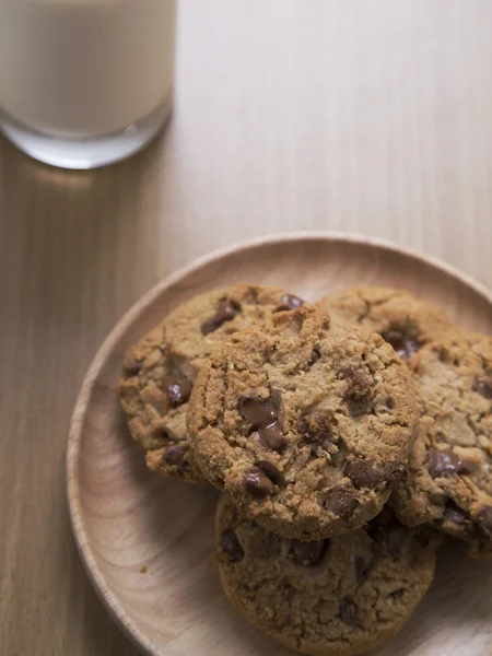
How far into the scene is the chocolate chip cookie at (304, 422), counting from the camera (centimeters)? A rough figure will do. Write numbers in words.
Answer: Thirty-eight centimetres.
What would you say the width of the chocolate chip at (264, 420) is (centimeters)? A rough figure will do. Write numbers in words.
Answer: One centimetre.
Tell me the width of the chocolate chip cookie at (304, 422) in the real world. (Unit: centimeters) A rough figure will do. Write numbers in words.
Answer: Six centimetres.
What size is the chocolate chip at (264, 420) along its longest edge (centimeters)? A rough figure will do. Write numbers in words.
Answer: Two centimetres.
Looking at this photo, what's the depth of the chocolate chip at (264, 420) (centimeters)? A rough figure will do. Write numbers in words.
Answer: Thirty-eight centimetres.
